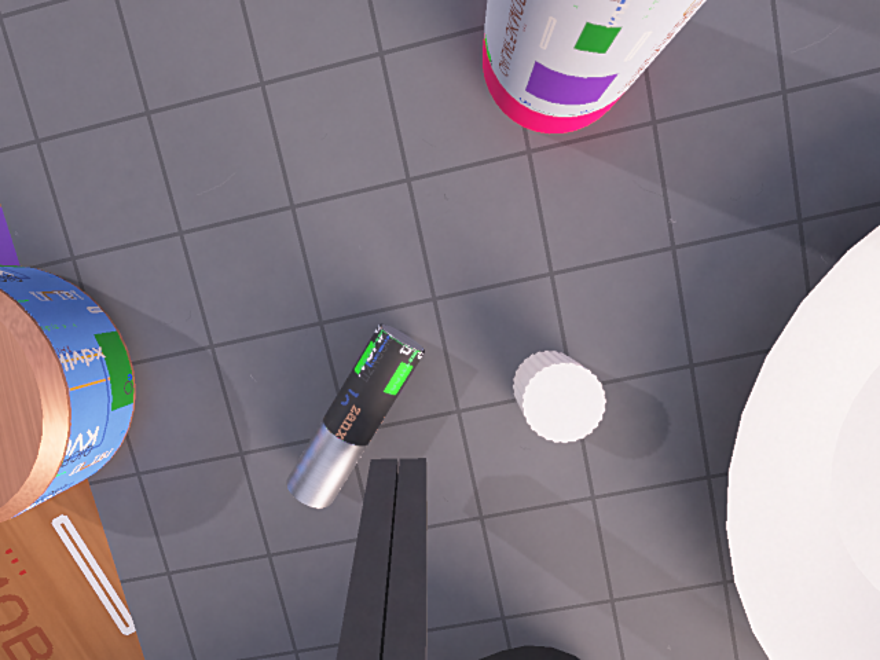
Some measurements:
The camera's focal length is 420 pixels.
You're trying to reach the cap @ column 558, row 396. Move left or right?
right

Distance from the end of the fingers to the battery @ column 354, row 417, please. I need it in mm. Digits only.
25

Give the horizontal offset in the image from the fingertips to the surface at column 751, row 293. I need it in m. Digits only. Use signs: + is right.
0.121

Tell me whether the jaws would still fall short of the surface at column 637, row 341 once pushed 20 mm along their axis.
Yep.

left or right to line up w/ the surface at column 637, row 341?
right

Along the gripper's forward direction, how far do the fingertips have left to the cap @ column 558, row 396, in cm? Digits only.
0.6

